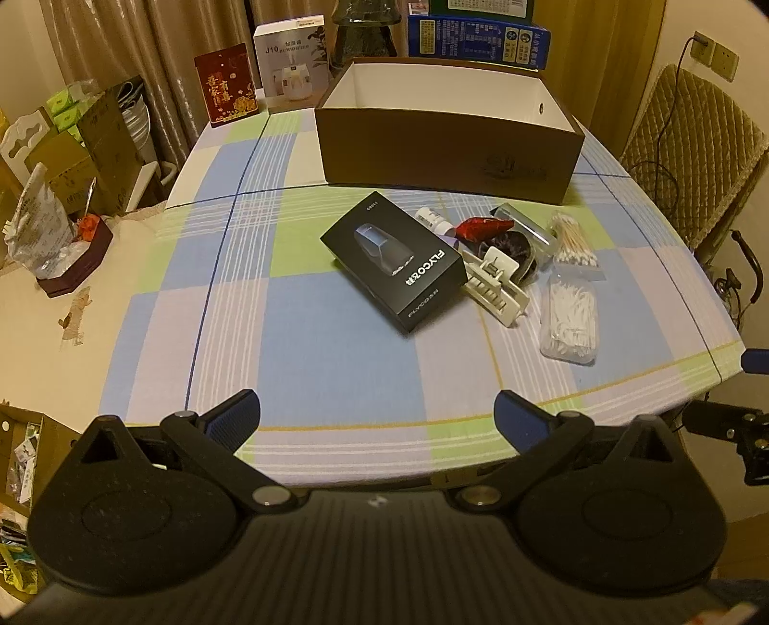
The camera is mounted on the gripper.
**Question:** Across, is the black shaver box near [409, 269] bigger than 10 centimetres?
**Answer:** No.

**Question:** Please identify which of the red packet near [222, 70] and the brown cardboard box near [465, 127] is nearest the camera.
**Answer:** The brown cardboard box.

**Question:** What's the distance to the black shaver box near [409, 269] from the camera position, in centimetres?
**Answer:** Approximately 31.6 centimetres.

